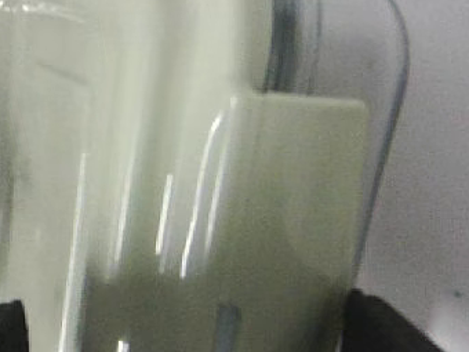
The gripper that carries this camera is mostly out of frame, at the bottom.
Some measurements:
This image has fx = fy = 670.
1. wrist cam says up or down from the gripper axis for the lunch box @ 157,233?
Up
